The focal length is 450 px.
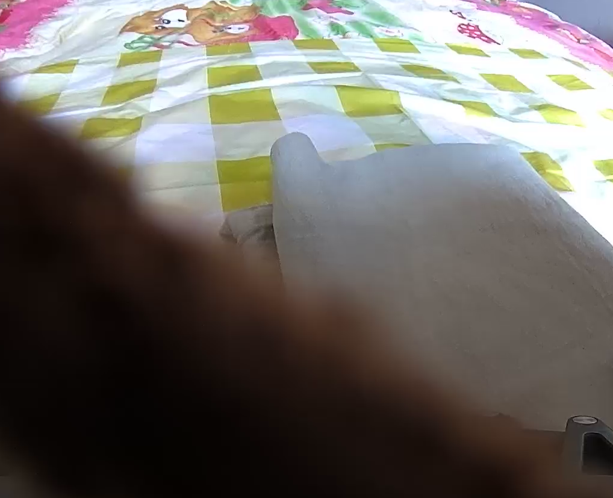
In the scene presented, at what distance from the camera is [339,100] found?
37.6 cm

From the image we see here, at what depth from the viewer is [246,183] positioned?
0.896 ft

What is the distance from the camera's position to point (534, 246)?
207 mm

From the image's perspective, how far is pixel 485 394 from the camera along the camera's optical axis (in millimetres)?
147

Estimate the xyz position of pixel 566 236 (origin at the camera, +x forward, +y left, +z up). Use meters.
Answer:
(0.213, -0.140, 0.009)

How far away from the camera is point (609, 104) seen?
0.467 metres

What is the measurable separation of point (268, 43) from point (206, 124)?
27.4cm

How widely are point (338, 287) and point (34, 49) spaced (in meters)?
0.740

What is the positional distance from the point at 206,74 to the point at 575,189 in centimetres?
37.5

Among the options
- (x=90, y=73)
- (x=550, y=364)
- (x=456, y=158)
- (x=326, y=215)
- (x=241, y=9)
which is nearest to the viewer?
(x=550, y=364)

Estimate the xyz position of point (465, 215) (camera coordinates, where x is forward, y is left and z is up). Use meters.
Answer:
(0.220, -0.081, 0.018)

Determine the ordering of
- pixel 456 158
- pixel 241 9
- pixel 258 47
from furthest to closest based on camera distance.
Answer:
pixel 241 9
pixel 258 47
pixel 456 158

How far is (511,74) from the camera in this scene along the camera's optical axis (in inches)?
20.55

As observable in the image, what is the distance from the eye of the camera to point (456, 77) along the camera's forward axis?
0.485m

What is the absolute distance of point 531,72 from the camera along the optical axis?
53.5 centimetres

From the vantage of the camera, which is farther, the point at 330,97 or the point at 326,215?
the point at 330,97

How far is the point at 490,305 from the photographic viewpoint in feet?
0.585

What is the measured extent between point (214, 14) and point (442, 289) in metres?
0.724

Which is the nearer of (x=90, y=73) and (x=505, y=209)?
(x=505, y=209)

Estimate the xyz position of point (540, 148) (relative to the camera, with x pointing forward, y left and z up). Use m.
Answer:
(0.355, -0.207, 0.092)

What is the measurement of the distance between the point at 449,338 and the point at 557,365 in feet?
0.157

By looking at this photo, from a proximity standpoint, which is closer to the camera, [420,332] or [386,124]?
[420,332]

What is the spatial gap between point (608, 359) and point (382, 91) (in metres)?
0.312
